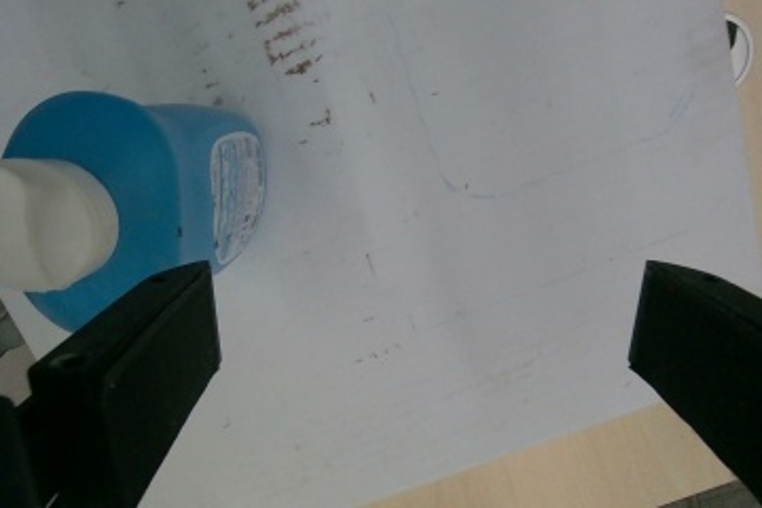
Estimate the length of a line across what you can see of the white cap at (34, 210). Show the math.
True span ≈ 3.2 cm
Opposite edges: (34, 159), (34, 291)
Apparent span = 291 - 159 = 132 px
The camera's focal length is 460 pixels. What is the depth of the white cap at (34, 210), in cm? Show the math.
Distance = focal length · true span / apparent span = 460 · 3.2 / 132 = 11.2 cm
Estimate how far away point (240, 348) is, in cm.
32.0
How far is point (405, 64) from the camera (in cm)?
28.3
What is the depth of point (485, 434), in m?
0.347
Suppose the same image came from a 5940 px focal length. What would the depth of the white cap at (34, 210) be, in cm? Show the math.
Distance = focal length · true span / apparent span = 5940 · 3.2 / 132 = 144.0 cm
